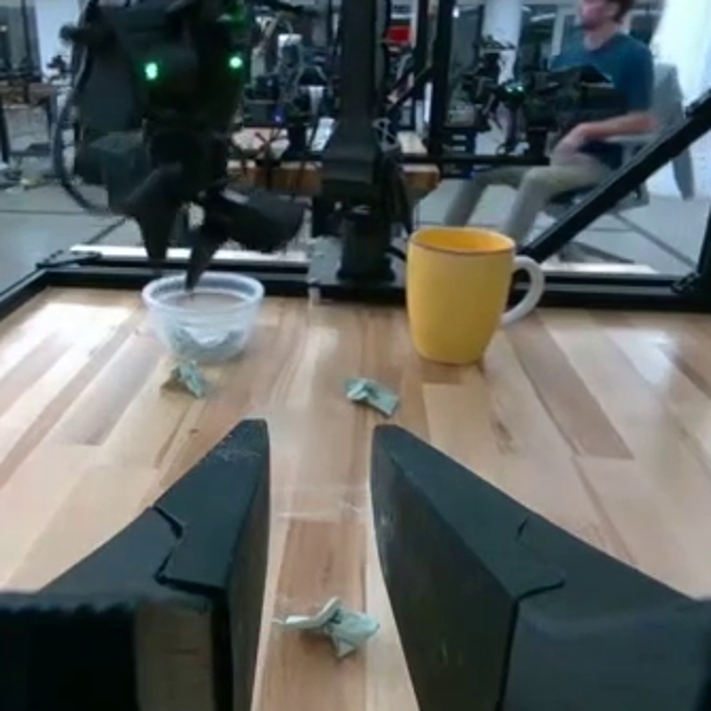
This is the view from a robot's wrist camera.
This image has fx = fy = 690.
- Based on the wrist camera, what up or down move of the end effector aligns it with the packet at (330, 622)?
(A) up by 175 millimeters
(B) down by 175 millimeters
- B
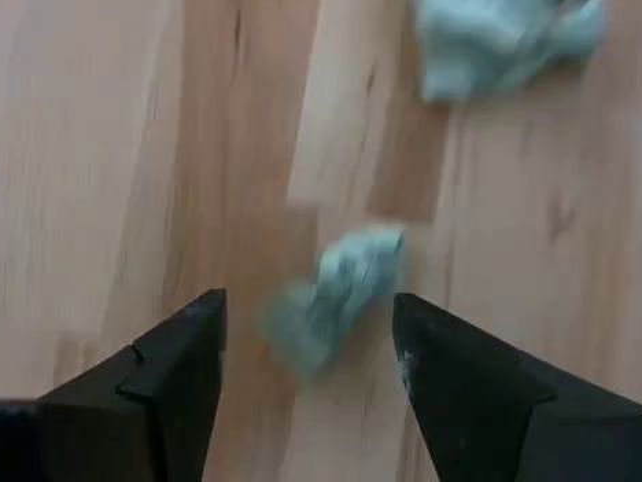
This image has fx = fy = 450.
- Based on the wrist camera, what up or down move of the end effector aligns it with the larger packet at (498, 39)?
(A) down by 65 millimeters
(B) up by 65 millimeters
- B
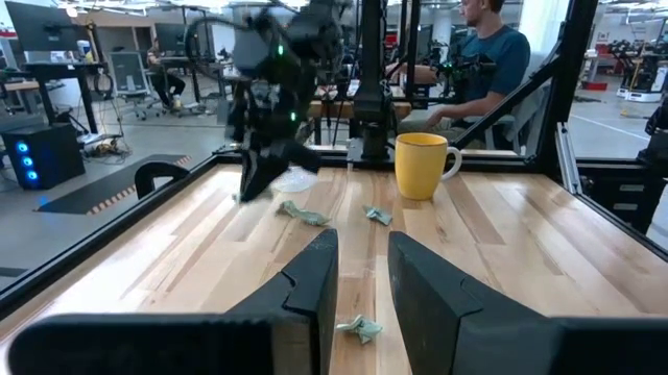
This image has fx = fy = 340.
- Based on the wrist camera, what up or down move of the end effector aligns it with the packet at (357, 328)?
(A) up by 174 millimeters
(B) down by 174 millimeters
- B
